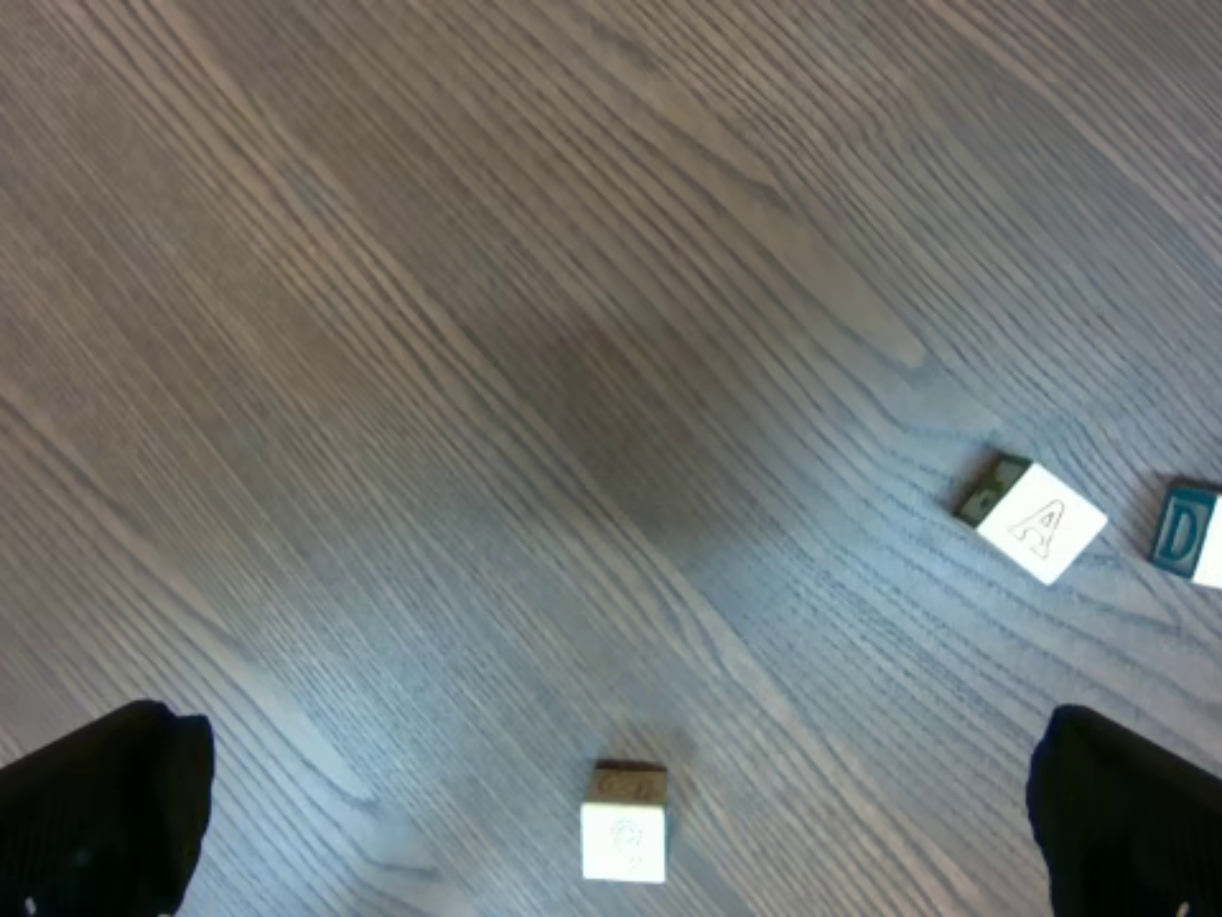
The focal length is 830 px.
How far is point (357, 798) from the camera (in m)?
0.352
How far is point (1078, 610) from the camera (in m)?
0.301
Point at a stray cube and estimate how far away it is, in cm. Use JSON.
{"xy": [1024, 510], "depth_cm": 27.1}
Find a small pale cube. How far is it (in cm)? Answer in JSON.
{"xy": [622, 811], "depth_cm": 30.3}
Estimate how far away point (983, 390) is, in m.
0.300
